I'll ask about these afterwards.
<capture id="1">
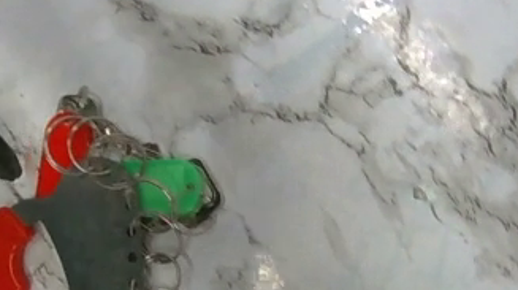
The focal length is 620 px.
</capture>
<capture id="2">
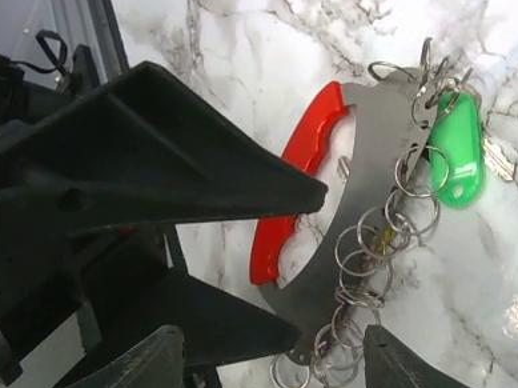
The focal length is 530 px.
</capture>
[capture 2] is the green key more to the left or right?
right
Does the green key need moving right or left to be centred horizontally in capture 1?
right
